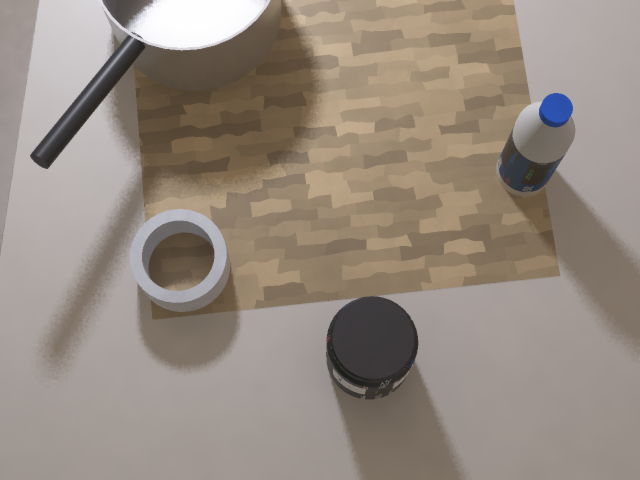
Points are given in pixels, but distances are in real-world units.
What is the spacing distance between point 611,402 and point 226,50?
0.55 metres

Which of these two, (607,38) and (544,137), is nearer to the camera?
(544,137)

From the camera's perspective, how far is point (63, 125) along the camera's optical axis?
1.12m

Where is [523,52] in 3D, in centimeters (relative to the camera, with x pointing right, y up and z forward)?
(23.2, 21.4, 128.6)

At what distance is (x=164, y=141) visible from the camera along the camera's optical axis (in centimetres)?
125.8

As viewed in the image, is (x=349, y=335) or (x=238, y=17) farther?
(x=238, y=17)

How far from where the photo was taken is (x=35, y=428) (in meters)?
1.18

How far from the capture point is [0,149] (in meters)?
2.06

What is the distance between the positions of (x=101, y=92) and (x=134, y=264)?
0.590 feet

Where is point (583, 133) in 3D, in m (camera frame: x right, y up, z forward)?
(0.295, 0.119, 1.260)

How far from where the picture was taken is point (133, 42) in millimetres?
1164

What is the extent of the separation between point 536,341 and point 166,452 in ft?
1.34

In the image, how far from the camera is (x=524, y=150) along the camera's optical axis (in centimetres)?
112.2

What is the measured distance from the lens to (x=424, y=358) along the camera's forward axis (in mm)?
1195

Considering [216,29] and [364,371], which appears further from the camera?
[216,29]

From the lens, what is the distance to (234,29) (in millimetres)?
1289

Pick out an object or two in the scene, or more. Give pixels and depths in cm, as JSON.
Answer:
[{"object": "jar", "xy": [371, 347], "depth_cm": 107.5}]

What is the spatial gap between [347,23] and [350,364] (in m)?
0.43
